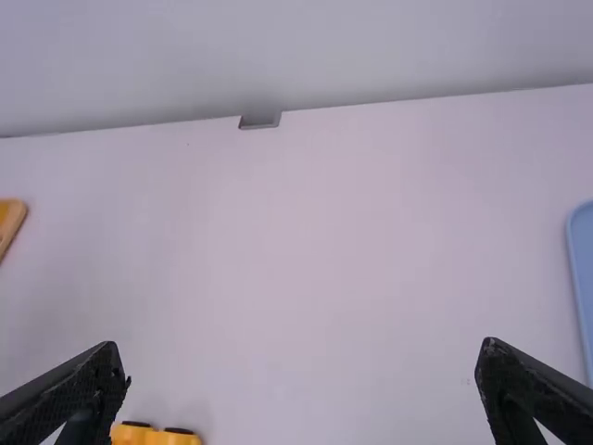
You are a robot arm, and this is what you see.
[request] What distance separates point (380, 260) from the camera? No need to be exact. Write numbers in words.
[reply] Three hundred eighty-four millimetres.
[request] Need the camera-distance difference: point (39, 247) minus point (576, 216). No need to be exact. Write numbers in words.
[reply] One hundred seventy-seven millimetres.
[request] From this vantage point, how far off is point (377, 314)? No need to be exact. Write numbers in words.
[reply] Three hundred fifty-six millimetres.
[request] I'm trying to figure out if point (161, 113) or point (379, 240) is closer to the camera. Which?
[reply] Point (379, 240).
